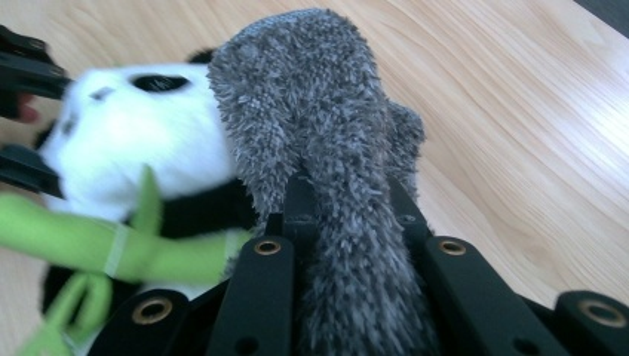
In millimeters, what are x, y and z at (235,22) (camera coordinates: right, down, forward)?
(-70, -141, 290)

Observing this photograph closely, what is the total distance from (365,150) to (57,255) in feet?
0.34

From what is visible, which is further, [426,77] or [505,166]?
[426,77]

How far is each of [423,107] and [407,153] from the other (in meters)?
0.12

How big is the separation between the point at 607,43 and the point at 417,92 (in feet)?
0.53

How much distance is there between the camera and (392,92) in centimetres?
25.7

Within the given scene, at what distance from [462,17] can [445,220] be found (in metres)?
0.18

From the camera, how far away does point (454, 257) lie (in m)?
0.07

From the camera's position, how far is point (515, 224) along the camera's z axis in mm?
219

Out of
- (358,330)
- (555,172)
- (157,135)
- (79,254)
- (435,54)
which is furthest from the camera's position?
(435,54)

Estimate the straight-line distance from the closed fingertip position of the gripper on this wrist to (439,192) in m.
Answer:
0.14

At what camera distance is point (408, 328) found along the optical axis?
6.3 cm

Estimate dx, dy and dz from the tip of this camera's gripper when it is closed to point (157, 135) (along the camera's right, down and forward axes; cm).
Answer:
(-7.6, -2.7, 2.7)

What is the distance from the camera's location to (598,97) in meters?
0.25

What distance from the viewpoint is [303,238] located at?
7.9 cm

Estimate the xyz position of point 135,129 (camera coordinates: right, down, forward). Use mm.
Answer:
(-76, -21, 138)

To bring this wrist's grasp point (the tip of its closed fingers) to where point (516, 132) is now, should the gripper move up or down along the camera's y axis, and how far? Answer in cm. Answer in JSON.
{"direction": "up", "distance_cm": 4.3}

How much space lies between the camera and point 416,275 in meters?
0.07

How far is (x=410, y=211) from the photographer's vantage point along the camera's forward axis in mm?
84

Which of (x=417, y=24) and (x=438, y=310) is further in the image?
(x=417, y=24)

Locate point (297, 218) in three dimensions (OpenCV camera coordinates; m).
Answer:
(-0.004, 0.010, 0.080)

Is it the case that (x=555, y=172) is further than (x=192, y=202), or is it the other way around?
(x=555, y=172)

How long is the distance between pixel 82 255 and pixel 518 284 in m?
0.24

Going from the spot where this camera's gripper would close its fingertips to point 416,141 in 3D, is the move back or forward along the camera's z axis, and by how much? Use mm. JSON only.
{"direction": "forward", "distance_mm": 40}

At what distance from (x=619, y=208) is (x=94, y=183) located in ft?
1.03

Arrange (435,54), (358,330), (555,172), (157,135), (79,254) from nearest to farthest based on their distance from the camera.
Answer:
(358,330) → (79,254) → (157,135) → (555,172) → (435,54)

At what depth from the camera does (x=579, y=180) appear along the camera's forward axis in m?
0.23
